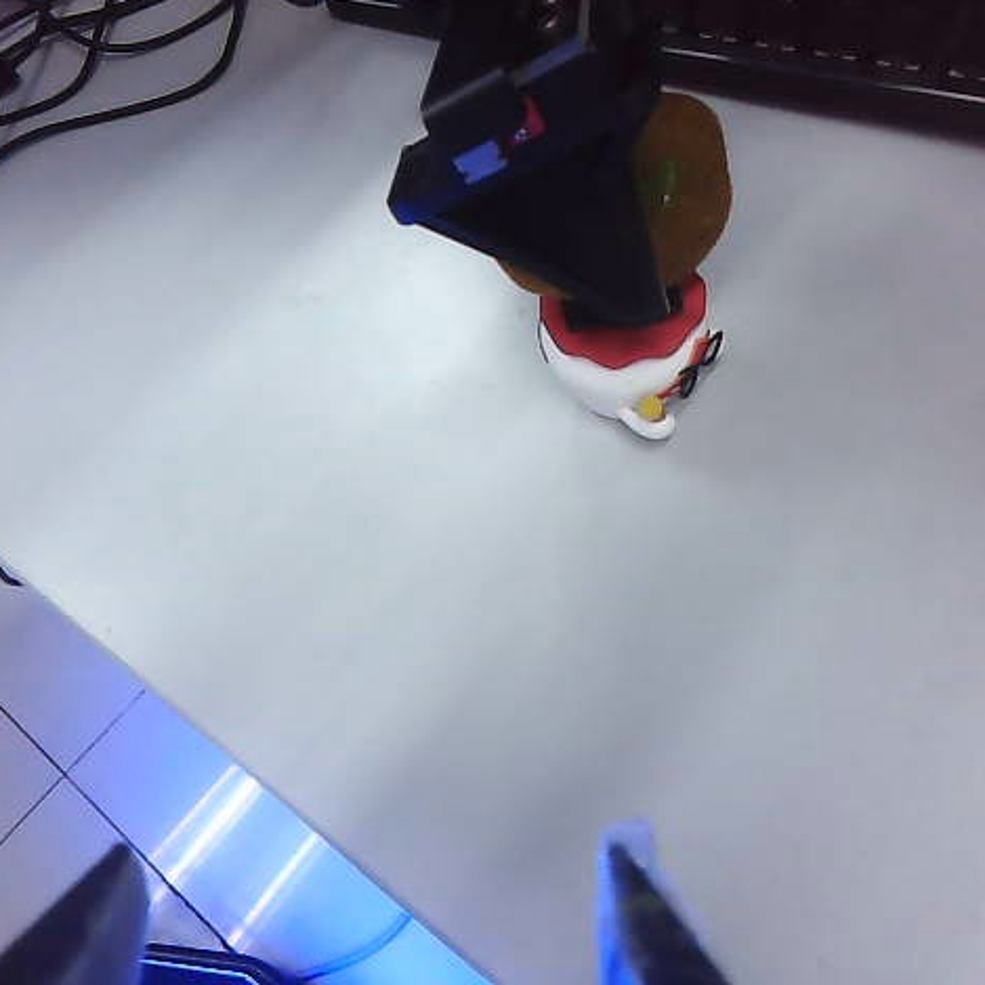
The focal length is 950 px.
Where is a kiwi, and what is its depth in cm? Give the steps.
Pixel: (704, 171)
Edge pixels: (670, 96), (695, 270)
Span in pixels = sqrt((695 - 670)^2 + (270 - 96)^2) = 176 px
Physical span: about 4.7 cm
Distance from the camera = focal length * physical span / span in pixels = 950 * 4.7 / 176 = 25.4 cm
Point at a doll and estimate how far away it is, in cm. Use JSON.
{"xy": [626, 374], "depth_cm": 29.2}
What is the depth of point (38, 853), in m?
1.167
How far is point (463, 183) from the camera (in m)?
0.196
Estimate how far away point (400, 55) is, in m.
0.462
